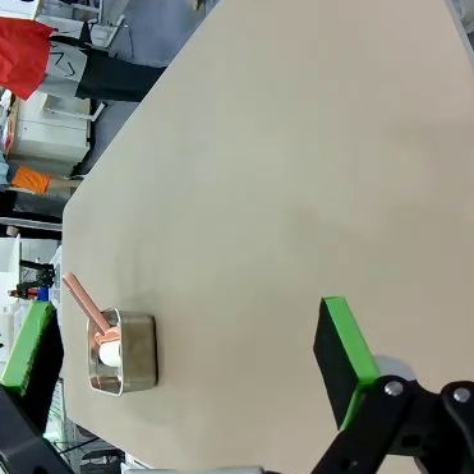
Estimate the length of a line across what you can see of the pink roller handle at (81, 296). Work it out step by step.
Physical size ≈ 10.4 cm
Opposite edges: (66, 274), (105, 331)
Size in pixels = √((105 − 66)² + (331 − 274)²) = 69 px
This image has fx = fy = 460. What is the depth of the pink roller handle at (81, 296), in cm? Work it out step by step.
Depth = focal length × physical size ÷ size in pixels = 460 × 10.4 ÷ 69 = 69.3 cm
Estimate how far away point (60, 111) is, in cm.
459.9
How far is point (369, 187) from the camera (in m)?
0.321
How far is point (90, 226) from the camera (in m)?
1.003
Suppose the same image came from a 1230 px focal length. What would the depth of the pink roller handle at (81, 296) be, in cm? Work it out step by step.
Depth = focal length × physical size ÷ size in pixels = 1230 × 10.4 ÷ 69 = 185.4 cm
